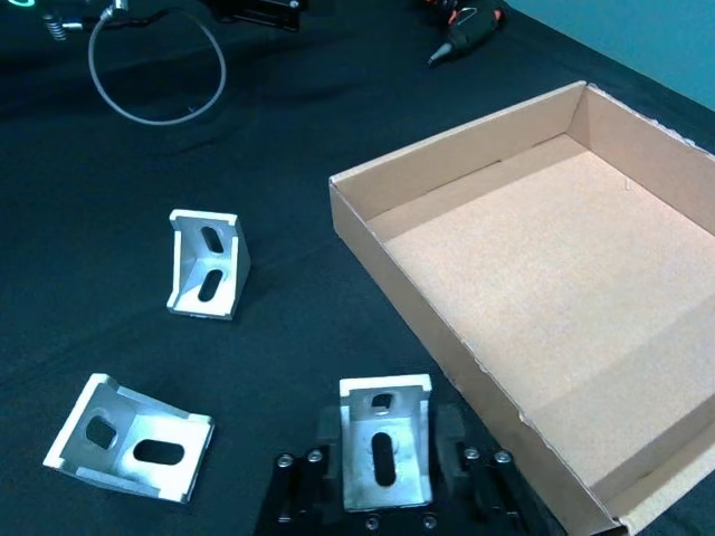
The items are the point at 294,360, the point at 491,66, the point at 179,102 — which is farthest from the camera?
the point at 491,66

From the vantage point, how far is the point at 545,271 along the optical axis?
9.76 inches

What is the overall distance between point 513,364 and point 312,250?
127 millimetres

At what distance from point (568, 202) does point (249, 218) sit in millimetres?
205

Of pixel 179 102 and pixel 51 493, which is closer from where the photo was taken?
pixel 51 493

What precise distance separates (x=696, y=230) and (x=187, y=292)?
1.001 feet

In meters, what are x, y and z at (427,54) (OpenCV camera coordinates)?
(0.066, -0.201, 0.408)

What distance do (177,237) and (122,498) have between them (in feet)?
0.401

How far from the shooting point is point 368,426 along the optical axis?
6.39 inches

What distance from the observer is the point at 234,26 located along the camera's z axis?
44.5 cm

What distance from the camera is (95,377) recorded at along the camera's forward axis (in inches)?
6.60

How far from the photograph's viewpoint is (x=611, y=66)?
391mm

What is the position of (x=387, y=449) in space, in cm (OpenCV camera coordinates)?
(1.1, 6.5, 15.8)

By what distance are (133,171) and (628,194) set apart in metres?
0.338

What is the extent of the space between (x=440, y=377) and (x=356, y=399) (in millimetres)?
65

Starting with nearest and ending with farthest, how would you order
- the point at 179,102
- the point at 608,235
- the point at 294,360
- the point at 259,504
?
1. the point at 259,504
2. the point at 294,360
3. the point at 608,235
4. the point at 179,102

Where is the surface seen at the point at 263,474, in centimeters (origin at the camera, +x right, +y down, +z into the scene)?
(-3.9, 8.7, 18.5)

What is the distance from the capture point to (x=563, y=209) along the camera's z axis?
28.0 cm

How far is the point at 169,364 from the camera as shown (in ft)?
0.710

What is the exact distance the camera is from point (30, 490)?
182 mm

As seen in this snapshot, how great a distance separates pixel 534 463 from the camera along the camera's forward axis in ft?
0.541

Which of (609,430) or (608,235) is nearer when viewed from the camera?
(609,430)
